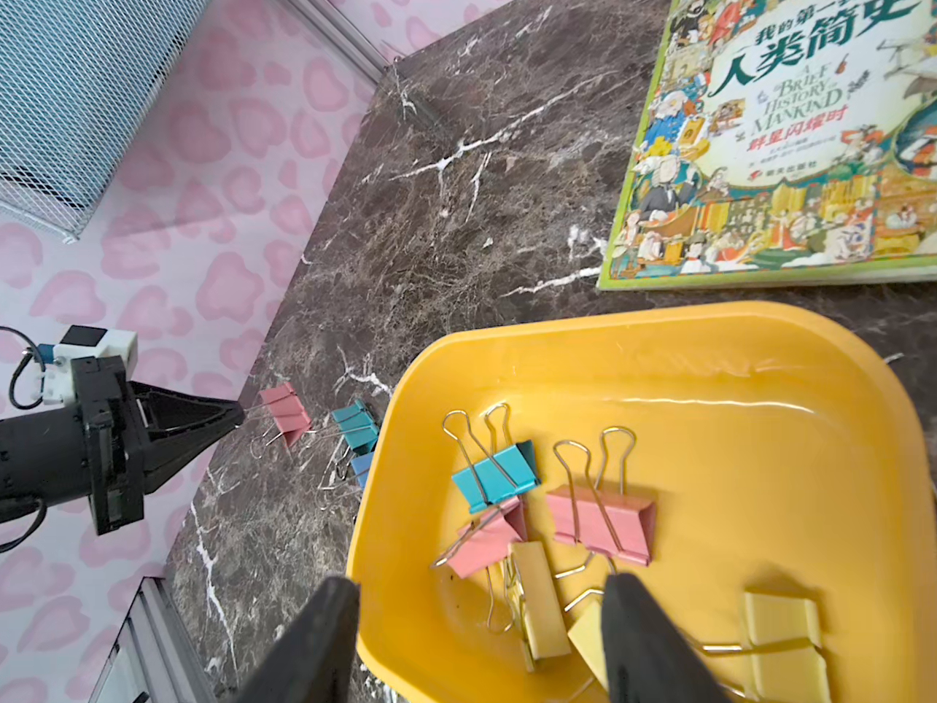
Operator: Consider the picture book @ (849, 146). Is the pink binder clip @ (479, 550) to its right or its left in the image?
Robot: left
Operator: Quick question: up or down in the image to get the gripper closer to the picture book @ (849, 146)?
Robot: up
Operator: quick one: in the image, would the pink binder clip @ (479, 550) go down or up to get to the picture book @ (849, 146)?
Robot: up
